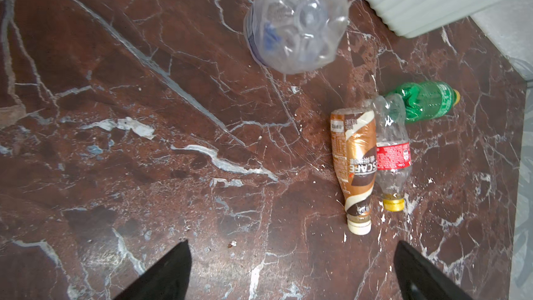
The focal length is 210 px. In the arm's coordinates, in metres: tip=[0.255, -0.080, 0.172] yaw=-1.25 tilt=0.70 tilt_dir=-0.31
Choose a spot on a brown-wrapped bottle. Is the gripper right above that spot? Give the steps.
Brown-wrapped bottle: pixel (353, 157)
Going straight down, the gripper lands at: (226, 194)
Gap right in the picture ≈ 0.143 m
Gap up in the picture ≈ 0.039 m
Picture right, in the arm's axes = (cos(yaw), sin(yaw)) = (cos(-1.25), sin(-1.25)) = (0.315, -0.949)
Picture up, in the arm's axes = (-sin(yaw), cos(yaw)) = (0.949, 0.315)
Move = gap right × picture right + gap up × picture up = 0.143 × (0.315, -0.949) + 0.039 × (0.949, 0.315) = (0.082, -0.123) m
Goal = tip + move = (0.255, -0.080) + (0.082, -0.123) = (0.337, -0.203) m
Length of the move = √(0.082² + (-0.123)²) = 0.148 m
Lined up (within 0.02 m)? 0.148 ≥ 0.02, so no
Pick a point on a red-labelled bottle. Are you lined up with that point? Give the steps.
Red-labelled bottle: pixel (393, 157)
Going straight down, the gripper lands at: (226, 194)
Gap right in the picture ≈ 0.210 m
Gap up in the picture ≈ 0.039 m
Picture right, in the arm's axes = (cos(yaw), sin(yaw)) = (cos(-1.25), sin(-1.25)) = (0.315, -0.949)
Picture up, in the arm's axes = (-sin(yaw), cos(yaw)) = (0.949, 0.315)
Move = gap right × picture right + gap up × picture up = 0.210 × (0.315, -0.949) + 0.039 × (0.949, 0.315) = (0.103, -0.187) m
Goal = tip + move = (0.255, -0.080) + (0.103, -0.187) = (0.358, -0.267) m
Length of the move = √(0.103² + (-0.187)²) = 0.213 m
Lined up (within 0.02 m)? 0.213 ≥ 0.02, so no
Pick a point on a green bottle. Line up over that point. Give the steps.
Green bottle: pixel (423, 105)
Going straight down, the gripper lands at: (226, 194)
Gap right in the picture ≈ 0.275 m
Gap up in the picture ≈ 0.111 m
Picture right, in the arm's axes = (cos(yaw), sin(yaw)) = (cos(-1.25), sin(-1.25)) = (0.315, -0.949)
Picture up, in the arm's axes = (-sin(yaw), cos(yaw)) = (0.949, 0.315)
Move = gap right × picture right + gap up × picture up = 0.275 × (0.315, -0.949) + 0.111 × (0.949, 0.315) = (0.192, -0.226) m
Goal = tip + move = (0.255, -0.080) + (0.192, -0.226) = (0.447, -0.306) m
Length of the move = √(0.192² + (-0.226)²) = 0.297 m
Lined up before the move (within 0.02 m)? 0.297 ≥ 0.02, so no
